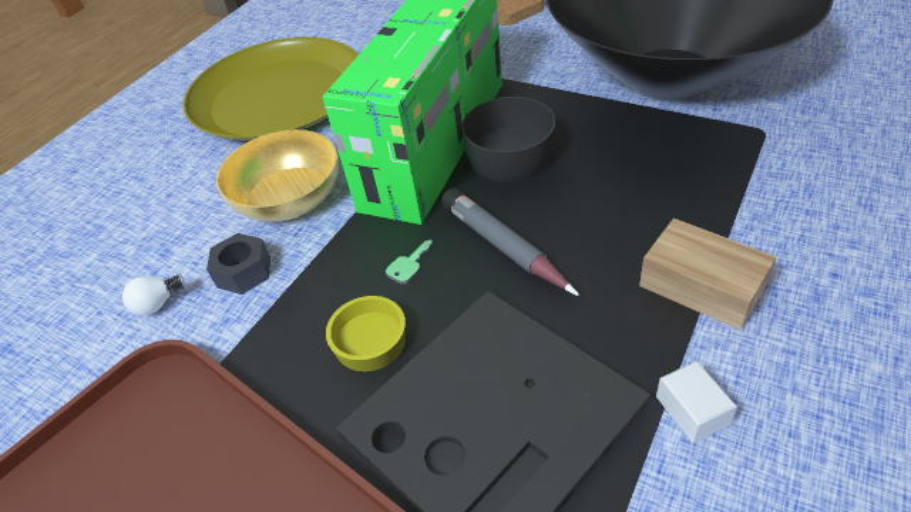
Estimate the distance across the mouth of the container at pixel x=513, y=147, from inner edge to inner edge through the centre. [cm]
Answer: 7.2cm
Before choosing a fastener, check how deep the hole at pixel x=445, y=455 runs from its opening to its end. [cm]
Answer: 0.6cm
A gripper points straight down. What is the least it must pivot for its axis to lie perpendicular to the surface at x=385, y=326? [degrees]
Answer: 0 deg
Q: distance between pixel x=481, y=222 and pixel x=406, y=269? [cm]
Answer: 6.4cm
